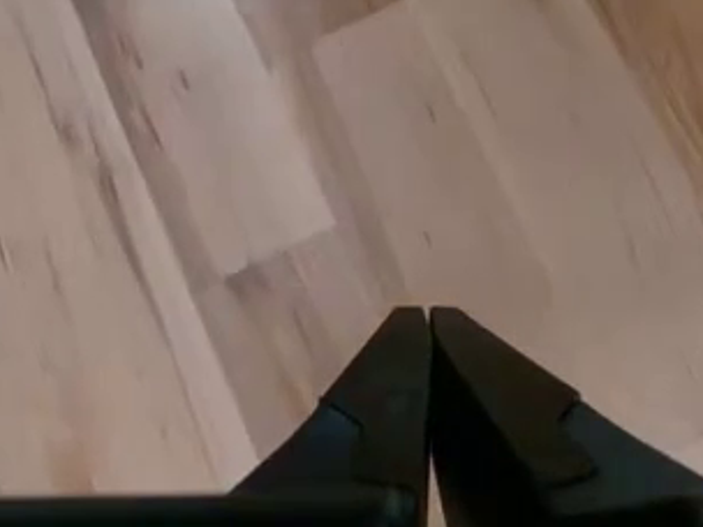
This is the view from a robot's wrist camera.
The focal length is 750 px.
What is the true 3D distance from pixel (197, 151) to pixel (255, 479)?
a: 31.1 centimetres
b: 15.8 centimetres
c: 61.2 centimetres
b
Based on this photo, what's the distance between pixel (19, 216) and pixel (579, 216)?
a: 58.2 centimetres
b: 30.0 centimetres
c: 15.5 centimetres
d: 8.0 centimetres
c
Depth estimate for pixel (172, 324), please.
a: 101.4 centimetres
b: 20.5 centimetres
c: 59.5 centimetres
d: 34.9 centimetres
b
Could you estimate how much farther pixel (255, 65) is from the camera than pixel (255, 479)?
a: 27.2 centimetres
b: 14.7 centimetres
b
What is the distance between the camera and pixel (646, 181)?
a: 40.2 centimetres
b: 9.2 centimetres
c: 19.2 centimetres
c
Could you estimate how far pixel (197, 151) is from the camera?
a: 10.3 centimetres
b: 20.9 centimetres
b
